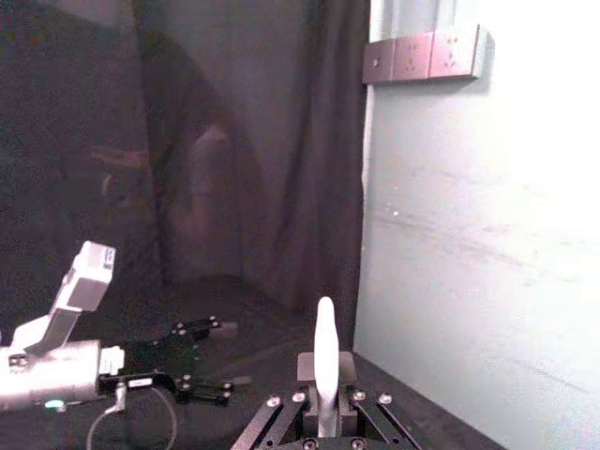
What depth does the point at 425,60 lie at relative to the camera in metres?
0.732

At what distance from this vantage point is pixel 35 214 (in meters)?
0.680

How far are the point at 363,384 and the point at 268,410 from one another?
463mm

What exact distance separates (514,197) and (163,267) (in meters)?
0.741

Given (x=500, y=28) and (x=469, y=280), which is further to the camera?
(x=469, y=280)

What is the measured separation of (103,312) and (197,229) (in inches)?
10.19

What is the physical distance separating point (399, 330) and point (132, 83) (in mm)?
807

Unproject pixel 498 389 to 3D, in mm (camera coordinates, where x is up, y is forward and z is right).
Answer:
(-335, 747, 406)

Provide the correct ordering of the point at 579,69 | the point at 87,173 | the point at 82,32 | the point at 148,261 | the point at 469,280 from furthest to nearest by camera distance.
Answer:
the point at 148,261 → the point at 469,280 → the point at 87,173 → the point at 82,32 → the point at 579,69

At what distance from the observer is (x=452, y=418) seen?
1.568 ft

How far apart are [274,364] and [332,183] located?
475mm

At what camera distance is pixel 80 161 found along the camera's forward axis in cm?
69.0

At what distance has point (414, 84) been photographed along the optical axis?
0.798m

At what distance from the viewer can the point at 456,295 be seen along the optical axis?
79.1 centimetres

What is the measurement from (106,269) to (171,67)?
1.841ft

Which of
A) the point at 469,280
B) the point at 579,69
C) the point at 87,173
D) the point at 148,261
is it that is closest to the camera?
the point at 579,69

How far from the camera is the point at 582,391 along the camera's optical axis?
636mm

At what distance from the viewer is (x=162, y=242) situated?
32.41 inches

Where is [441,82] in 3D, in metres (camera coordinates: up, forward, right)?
(0.294, 0.750, 0.289)

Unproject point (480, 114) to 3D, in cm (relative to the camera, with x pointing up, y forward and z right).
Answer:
(21.3, 70.3, 34.7)

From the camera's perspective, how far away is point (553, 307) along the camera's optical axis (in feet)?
2.137

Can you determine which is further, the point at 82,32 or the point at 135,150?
the point at 135,150

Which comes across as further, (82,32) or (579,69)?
(82,32)
